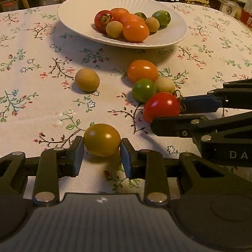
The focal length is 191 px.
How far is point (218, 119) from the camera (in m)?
0.118
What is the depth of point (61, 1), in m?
1.116
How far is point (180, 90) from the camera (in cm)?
23.0
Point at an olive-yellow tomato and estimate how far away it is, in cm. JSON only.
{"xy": [102, 139], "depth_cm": 14.4}
